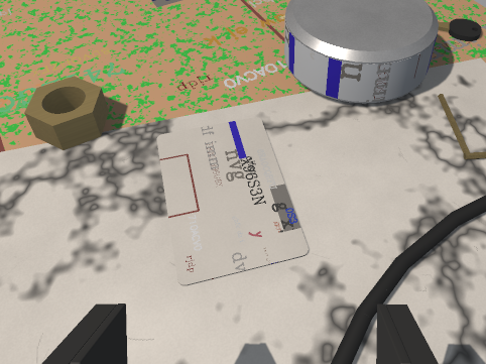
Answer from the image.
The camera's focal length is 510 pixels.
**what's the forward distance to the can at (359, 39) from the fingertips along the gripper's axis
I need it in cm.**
13.9 centimeters

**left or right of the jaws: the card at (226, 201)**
left

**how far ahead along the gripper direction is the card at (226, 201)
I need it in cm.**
10.0 centimeters

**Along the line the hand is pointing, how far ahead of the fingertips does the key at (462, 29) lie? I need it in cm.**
20.6 centimeters

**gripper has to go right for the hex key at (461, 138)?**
yes

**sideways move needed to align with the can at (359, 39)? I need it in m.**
right 0.045 meters

